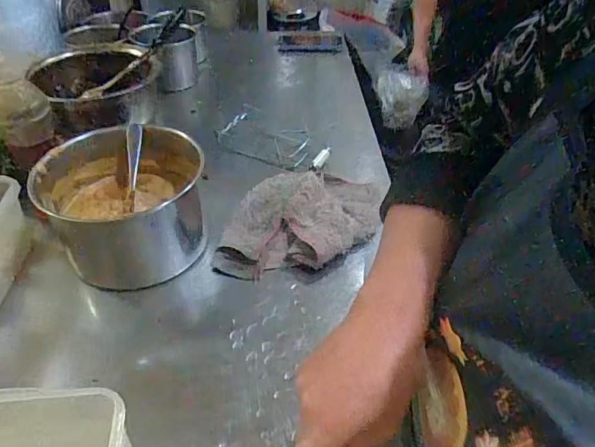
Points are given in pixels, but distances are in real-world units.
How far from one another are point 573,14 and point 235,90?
3.254ft

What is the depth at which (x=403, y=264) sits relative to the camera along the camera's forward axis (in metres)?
0.319

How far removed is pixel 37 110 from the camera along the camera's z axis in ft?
1.892

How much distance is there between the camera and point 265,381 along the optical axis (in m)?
0.472

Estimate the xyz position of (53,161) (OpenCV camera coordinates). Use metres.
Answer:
(-0.303, -0.077, 0.574)

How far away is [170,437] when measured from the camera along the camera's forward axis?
424mm

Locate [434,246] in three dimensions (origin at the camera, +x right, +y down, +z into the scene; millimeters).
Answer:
(92, 15, 311)

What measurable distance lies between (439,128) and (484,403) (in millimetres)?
203

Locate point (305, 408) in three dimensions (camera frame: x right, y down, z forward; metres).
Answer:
(0.005, 0.109, 0.274)

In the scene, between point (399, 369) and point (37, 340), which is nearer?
point (399, 369)

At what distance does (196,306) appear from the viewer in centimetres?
54.8

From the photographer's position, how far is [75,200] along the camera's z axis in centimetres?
59.8

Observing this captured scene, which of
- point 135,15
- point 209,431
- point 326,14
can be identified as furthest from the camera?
point 326,14

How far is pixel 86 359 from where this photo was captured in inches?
19.23

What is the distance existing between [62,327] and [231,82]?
80.1 cm

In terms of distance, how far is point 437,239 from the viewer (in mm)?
314

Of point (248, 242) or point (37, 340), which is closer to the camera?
point (37, 340)

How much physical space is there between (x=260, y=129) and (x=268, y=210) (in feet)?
0.827

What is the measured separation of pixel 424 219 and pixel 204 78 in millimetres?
899

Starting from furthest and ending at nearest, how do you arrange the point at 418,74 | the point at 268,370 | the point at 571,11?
the point at 418,74 → the point at 268,370 → the point at 571,11

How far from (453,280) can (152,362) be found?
1.109 ft

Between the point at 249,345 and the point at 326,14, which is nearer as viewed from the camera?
the point at 249,345

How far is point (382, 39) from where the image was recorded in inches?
85.84
